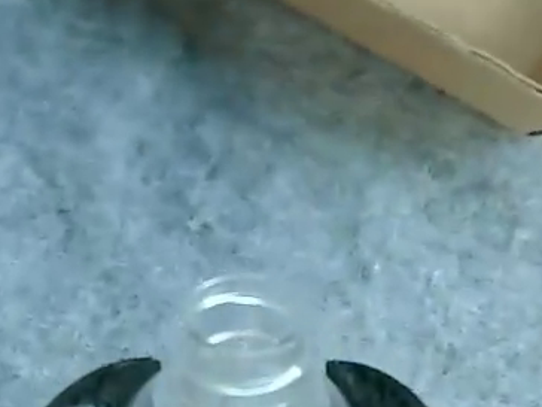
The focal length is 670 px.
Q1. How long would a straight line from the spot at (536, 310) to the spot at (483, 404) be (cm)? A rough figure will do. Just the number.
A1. 3

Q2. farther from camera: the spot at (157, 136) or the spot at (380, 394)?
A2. spot at (157, 136)

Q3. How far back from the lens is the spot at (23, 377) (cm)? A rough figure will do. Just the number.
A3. 17

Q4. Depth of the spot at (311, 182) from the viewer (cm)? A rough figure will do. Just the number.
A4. 18

